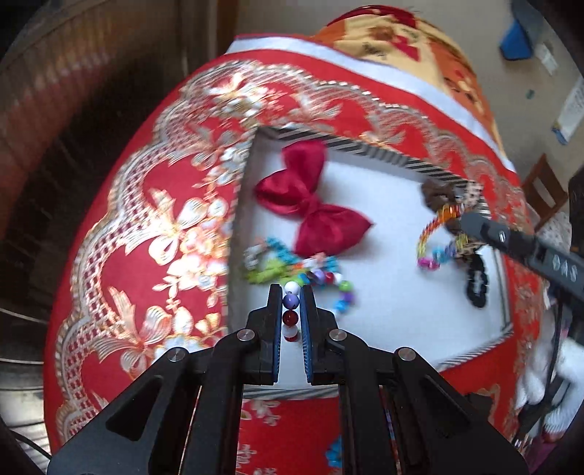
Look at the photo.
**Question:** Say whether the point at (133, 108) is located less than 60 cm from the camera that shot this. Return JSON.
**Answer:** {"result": true}

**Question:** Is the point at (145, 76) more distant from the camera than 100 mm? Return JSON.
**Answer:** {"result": true}

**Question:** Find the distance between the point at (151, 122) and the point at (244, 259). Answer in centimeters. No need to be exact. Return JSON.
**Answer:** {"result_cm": 24}

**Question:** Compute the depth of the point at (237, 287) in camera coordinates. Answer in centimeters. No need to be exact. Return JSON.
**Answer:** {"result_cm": 16}

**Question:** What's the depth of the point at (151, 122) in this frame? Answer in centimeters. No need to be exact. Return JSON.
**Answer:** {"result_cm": 23}

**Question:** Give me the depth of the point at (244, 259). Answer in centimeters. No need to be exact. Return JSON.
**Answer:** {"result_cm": 17}

